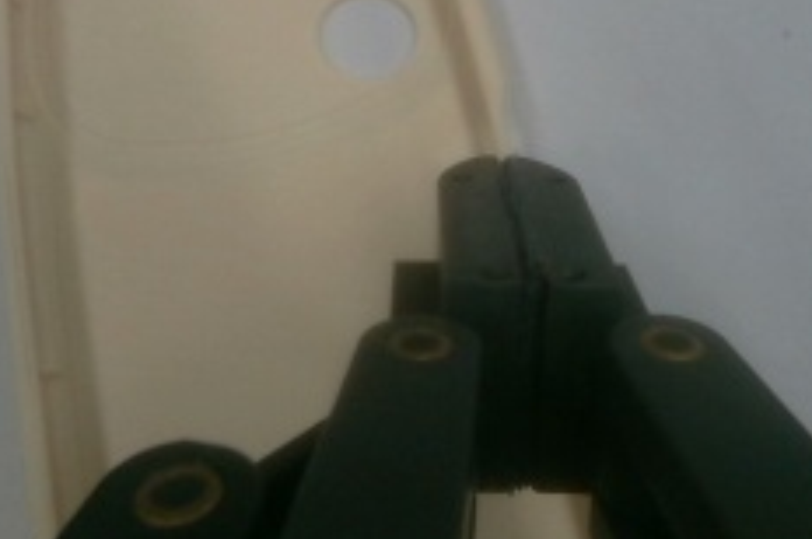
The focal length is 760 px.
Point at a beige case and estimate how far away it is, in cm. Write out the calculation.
Location: (246, 75)
Opposite edges: (10, 215), (504, 119)
Size in the image = √((504 - 10)² + (215 - 119)²) = 503 px
Physical size ≈ 8.5 cm
Depth = focal length · physical size / size in the image = 760 · 8.5 / 503 = 12.8 cm
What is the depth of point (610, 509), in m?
0.071
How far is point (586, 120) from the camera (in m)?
0.134
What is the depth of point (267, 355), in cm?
12.1
